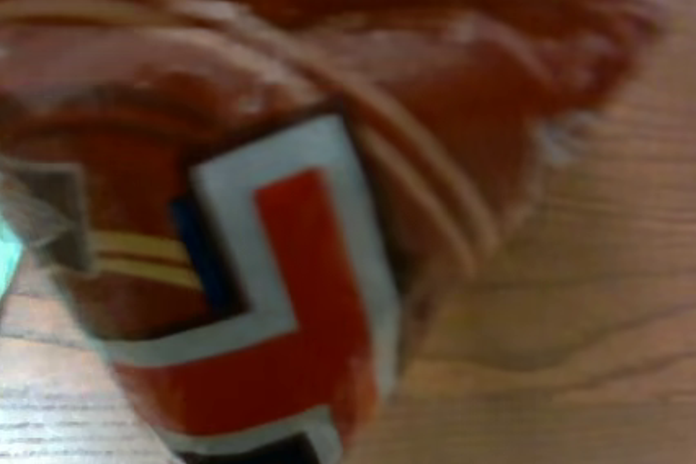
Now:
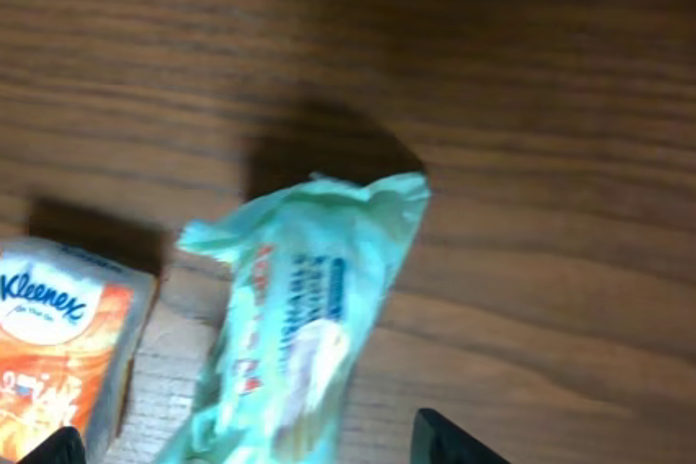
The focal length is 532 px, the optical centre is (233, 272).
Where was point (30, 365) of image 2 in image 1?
out of view
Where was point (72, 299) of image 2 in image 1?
out of view
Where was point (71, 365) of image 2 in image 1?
out of view
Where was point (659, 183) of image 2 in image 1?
[269, 186]
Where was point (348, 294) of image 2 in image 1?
out of view
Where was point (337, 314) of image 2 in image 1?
out of view
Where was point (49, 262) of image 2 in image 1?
out of view
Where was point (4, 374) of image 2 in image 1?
out of view
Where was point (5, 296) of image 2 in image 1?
out of view
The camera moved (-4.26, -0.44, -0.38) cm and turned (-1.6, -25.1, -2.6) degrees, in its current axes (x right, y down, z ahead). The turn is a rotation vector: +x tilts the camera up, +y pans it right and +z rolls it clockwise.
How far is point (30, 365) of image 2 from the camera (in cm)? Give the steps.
In image 1: out of view, so can't triangulate
Depth ≈ 16.8 cm
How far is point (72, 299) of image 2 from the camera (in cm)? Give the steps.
In image 1: out of view, so can't triangulate
Depth ≈ 16.5 cm
